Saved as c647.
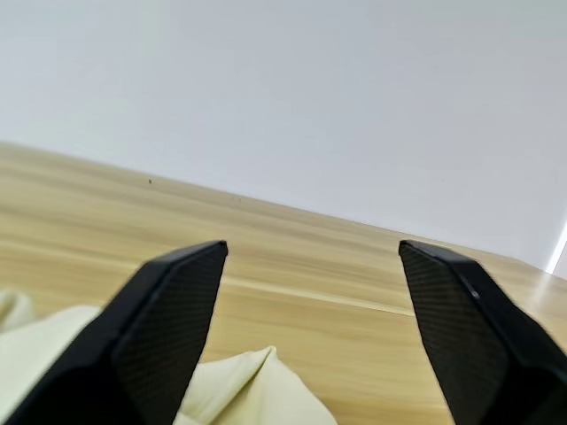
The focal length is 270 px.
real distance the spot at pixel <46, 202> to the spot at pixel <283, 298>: 33.3 centimeters
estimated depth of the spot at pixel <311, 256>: 40.1 centimeters
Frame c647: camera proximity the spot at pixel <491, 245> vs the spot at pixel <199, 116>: The spot at pixel <199, 116>
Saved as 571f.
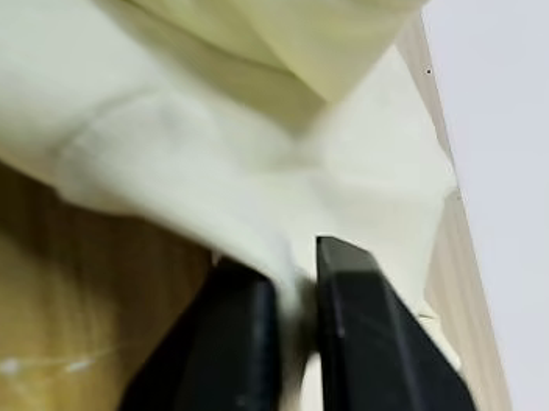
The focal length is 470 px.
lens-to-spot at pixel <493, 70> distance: 56.9 centimeters
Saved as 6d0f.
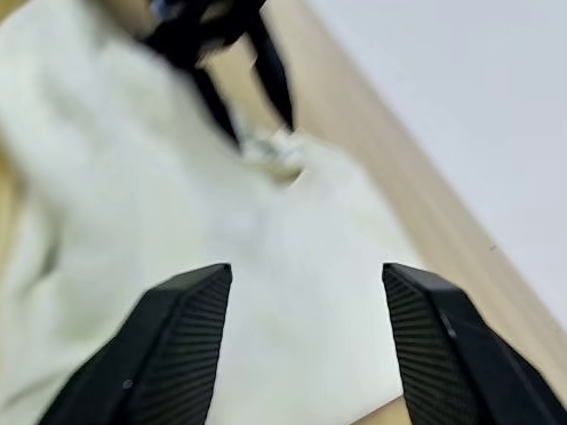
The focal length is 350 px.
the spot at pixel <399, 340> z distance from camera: 8.5 centimeters
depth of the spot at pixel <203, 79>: 25.2 centimeters
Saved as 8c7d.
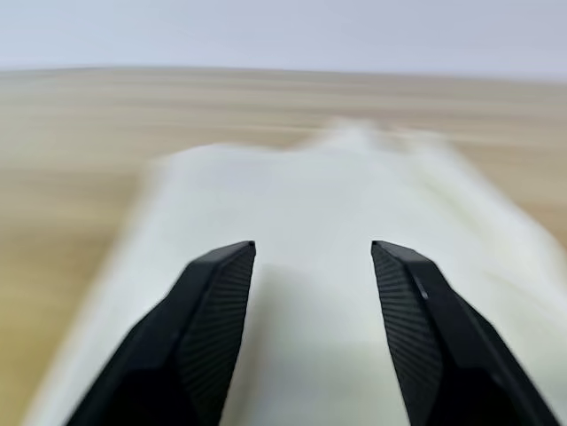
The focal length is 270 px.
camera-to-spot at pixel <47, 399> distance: 12.6 centimeters
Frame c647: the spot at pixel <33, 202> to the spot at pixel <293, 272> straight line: 33.9 centimeters
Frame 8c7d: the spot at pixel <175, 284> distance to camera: 6.5 centimeters
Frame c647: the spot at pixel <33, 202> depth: 33.8 centimeters
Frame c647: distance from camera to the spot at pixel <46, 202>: 34.6 centimeters
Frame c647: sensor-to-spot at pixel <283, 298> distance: 27.9 centimeters
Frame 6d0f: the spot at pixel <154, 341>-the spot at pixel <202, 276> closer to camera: The spot at pixel <154, 341>
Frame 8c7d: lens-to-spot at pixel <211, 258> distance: 7.4 centimeters
